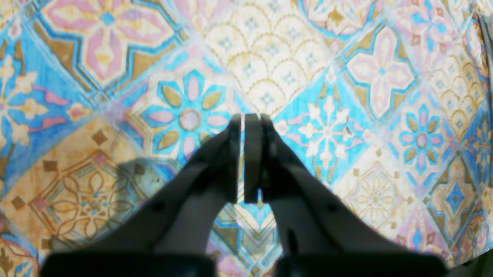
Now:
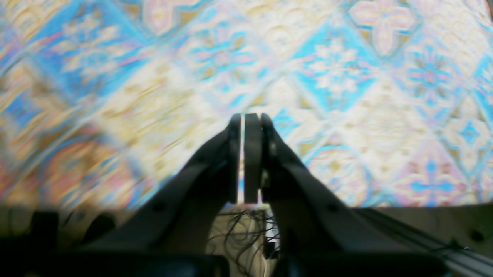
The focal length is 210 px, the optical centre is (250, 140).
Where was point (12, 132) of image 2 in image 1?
out of view
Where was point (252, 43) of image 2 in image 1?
[232, 100]
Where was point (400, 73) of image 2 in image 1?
[392, 136]
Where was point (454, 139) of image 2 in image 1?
[440, 206]
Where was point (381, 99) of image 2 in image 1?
[374, 166]
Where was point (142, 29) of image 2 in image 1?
[78, 76]
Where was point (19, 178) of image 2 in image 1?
out of view
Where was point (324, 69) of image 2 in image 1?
[314, 133]
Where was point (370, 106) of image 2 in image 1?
[362, 174]
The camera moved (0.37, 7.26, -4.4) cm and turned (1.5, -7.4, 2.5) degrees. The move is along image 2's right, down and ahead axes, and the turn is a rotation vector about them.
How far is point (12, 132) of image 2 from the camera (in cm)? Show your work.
In image 1: out of view, so can't triangulate
Depth: about 19.3 cm
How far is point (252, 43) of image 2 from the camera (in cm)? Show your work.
In image 1: (232, 100)
Lens distortion: small
Without the rotation = (232, 100) rotated by (-1.5, 7.4, -2.5) degrees = (258, 106)
Disparity in y = 106 - 43 = 63 px
Pixels from centre = 106 - 140 = -34 px
Depth = (focal length * move down - pixels from centre * move ahead) / disparity = (210 * 7.26 - (-34) * (-4.4)) / 63 = (1524.6 - 149.6) / 63 = 1375 / 63 = 21.8 cm
